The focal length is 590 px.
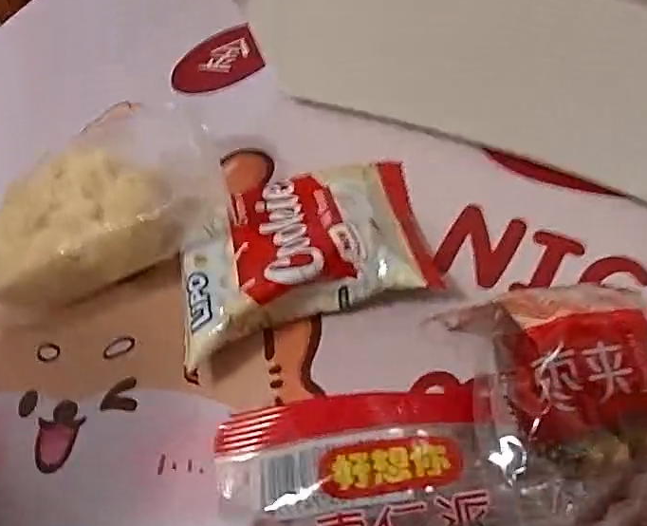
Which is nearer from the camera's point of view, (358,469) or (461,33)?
(358,469)

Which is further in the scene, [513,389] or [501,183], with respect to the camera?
[501,183]

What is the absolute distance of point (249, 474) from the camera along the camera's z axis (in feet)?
0.418

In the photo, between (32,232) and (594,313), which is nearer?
(594,313)

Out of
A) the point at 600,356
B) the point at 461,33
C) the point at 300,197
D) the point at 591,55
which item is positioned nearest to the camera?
the point at 600,356

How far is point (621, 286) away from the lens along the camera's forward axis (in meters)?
0.163

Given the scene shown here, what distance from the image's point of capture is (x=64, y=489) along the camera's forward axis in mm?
159

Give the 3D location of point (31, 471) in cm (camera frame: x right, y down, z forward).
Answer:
(-9.9, 6.1, 16.6)

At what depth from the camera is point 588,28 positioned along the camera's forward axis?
0.140 m

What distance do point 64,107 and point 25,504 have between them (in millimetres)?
216

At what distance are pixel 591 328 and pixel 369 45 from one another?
12.5cm

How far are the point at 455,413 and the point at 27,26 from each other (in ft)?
1.522

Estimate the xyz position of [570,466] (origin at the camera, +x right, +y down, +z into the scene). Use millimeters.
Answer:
(53, 43, 111)

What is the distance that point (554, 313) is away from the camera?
0.404ft

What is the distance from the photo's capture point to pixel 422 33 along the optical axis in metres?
0.176

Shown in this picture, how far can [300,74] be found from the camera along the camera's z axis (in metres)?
0.223

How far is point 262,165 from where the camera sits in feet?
0.733

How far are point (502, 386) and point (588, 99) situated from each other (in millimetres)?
97

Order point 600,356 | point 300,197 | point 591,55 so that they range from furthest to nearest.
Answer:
1. point 300,197
2. point 591,55
3. point 600,356

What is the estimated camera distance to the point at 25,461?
0.168 metres

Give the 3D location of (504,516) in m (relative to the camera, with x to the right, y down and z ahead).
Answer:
(0.038, 0.054, 0.110)

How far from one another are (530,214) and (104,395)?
0.496ft

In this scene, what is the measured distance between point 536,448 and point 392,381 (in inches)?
2.06
